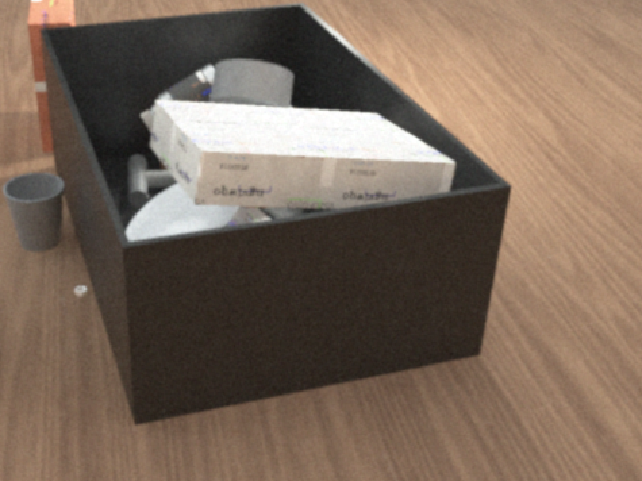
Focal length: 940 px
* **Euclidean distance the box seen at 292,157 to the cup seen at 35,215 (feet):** 1.4
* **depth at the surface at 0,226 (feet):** 4.2
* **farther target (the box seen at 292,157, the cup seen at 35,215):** cup
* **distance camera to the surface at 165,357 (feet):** 3.0
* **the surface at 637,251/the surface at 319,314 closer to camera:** surface at 319,314
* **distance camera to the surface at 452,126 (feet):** 5.3
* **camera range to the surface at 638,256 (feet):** 4.2
